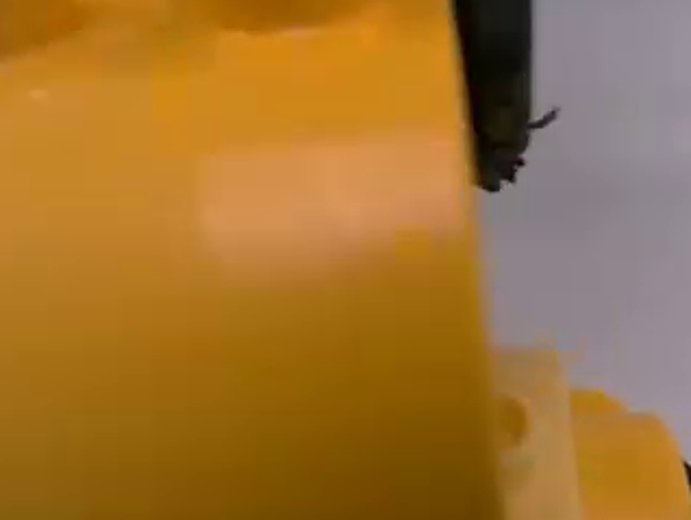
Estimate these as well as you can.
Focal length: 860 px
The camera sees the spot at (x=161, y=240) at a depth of 3.6 cm.
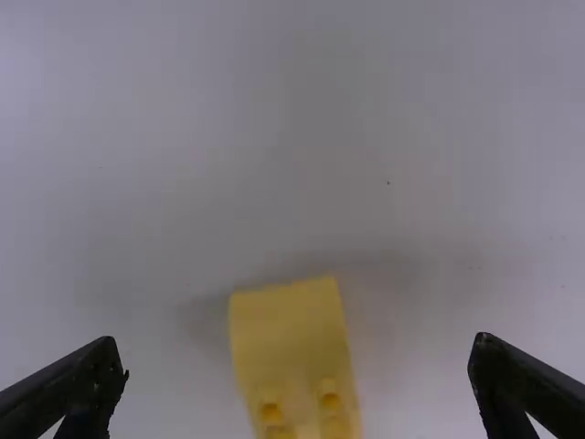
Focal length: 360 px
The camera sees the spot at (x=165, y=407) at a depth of 12.0 cm.
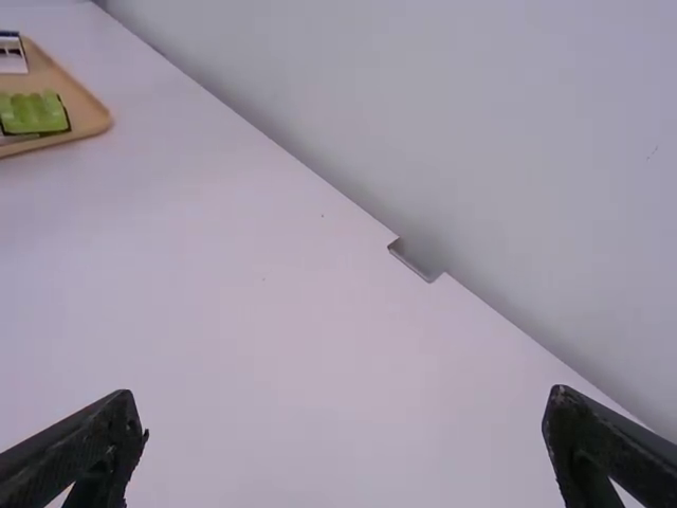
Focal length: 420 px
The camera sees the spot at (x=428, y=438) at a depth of 32.8 cm.
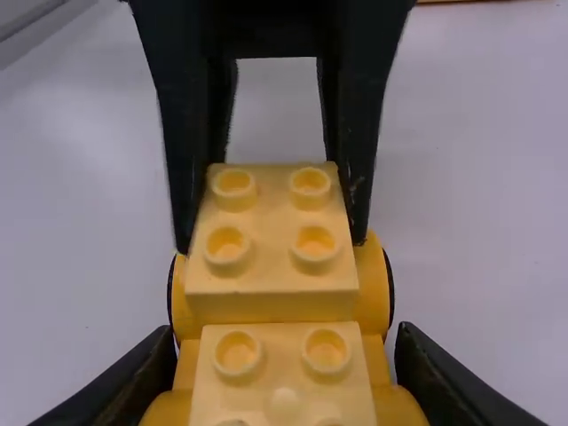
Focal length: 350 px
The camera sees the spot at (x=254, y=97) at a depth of 22.7 cm.
